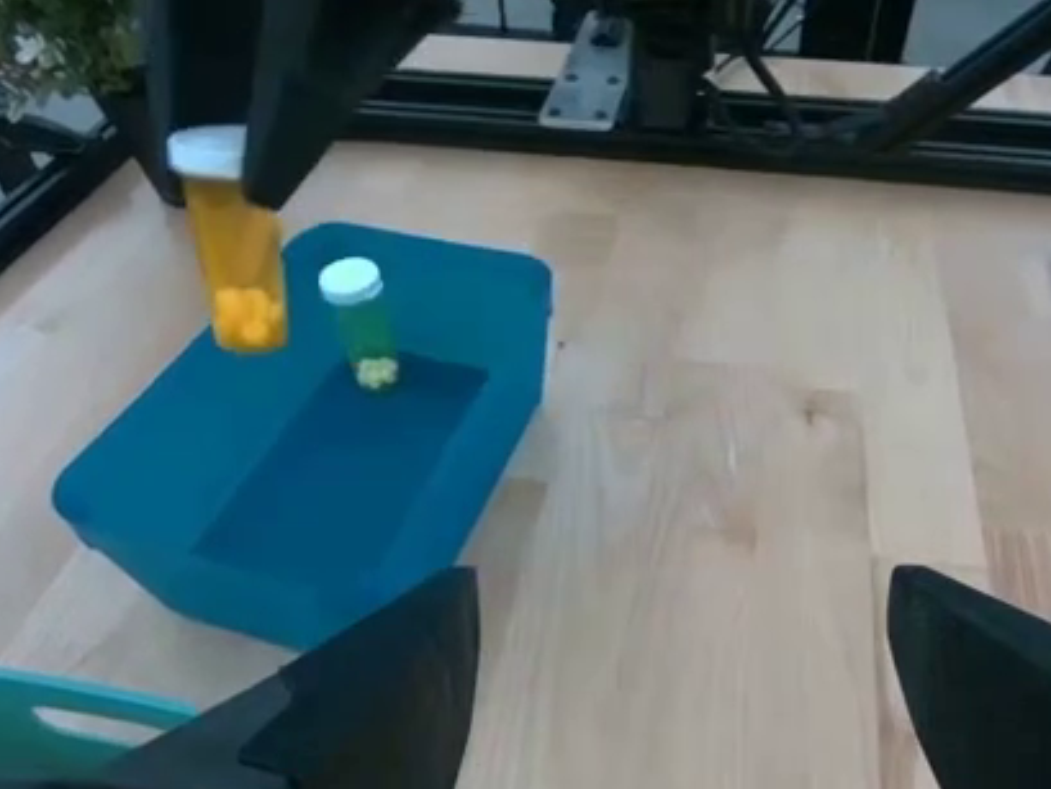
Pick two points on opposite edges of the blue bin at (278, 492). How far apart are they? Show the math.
Physical size ≈ 19.9 cm
Opposite edges: (169, 605), (520, 254)
Size in pixels = √((520 − 169)² + (605 − 254)²) = 496 px
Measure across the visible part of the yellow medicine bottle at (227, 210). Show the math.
Physical size ≈ 6.3 cm
Opposite edges: (205, 127), (265, 350)
Size in pixels = √((265 − 205)² + (350 − 127)²) = 231 px
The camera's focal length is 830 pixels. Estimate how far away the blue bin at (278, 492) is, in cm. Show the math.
Depth = focal length × physical size ÷ size in pixels = 830 × 19.9 ÷ 496 = 33.3 cm
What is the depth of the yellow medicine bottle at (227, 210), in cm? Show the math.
Depth = focal length × physical size ÷ size in pixels = 830 × 6.3 ÷ 231 = 22.6 cm
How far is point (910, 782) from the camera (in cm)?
27.9
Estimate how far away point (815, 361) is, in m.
0.422
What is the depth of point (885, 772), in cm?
28.1
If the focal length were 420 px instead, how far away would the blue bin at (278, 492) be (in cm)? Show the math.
Depth = focal length × physical size ÷ size in pixels = 420 × 19.9 ÷ 496 = 16.9 cm
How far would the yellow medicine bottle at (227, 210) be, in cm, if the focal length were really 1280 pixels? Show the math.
Depth = focal length × physical size ÷ size in pixels = 1280 × 6.3 ÷ 231 = 34.9 cm
